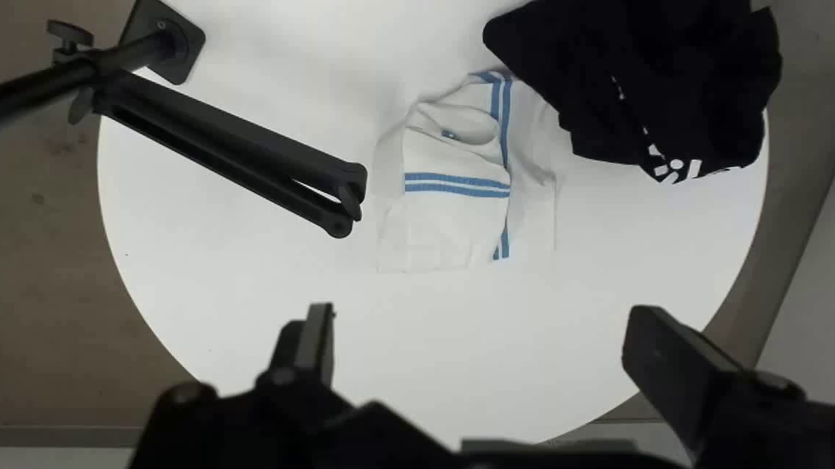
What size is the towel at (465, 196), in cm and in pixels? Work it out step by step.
Physical size ≈ 25.1 cm
Opposite edges: (465, 79), (465, 267)
Size in pixels = 267 - 79 = 188 px
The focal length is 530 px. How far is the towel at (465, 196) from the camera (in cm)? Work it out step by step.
Depth = focal length · physical size / size in pixels = 530 · 25.1 / 188 = 70.8 cm
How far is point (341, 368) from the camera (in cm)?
88.7
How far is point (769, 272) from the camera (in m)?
1.60
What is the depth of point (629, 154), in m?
0.64
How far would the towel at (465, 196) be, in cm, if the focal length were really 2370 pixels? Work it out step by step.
Depth = focal length · physical size / size in pixels = 2370 · 25.1 / 188 = 316.4 cm
